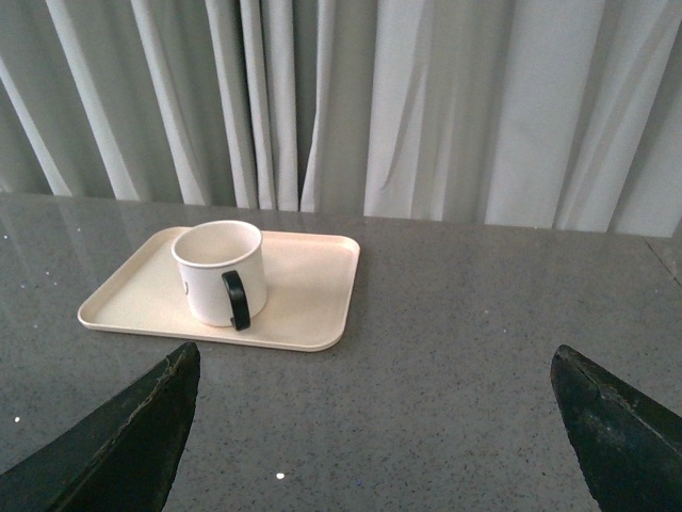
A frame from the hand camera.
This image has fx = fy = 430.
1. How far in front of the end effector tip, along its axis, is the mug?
283 mm
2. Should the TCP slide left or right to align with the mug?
left
